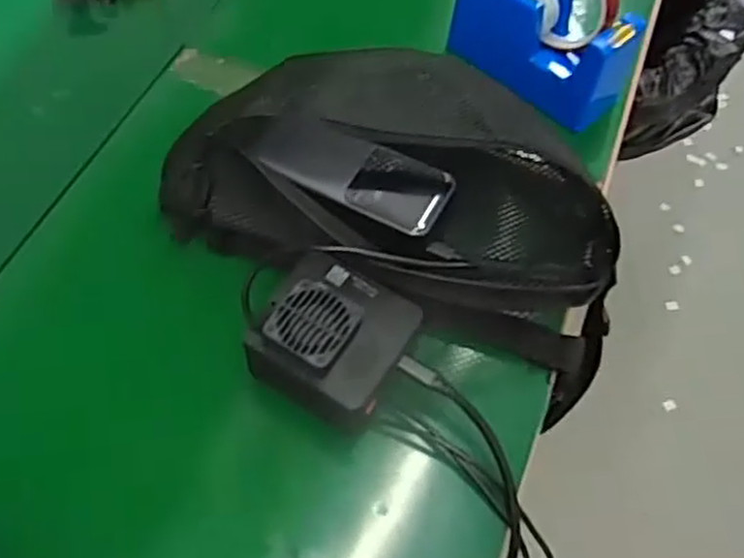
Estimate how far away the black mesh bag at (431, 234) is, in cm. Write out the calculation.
Edges: (175, 141), (599, 369)
Physical size ≈ 30.6 cm
Size in the image = √((599 - 175)² + (369 - 141)²) = 481 px
Focal length ≈ 730 px
Distance from the camera = focal length × physical size / size in the image = 730 × 30.6 / 481 = 46.4 cm
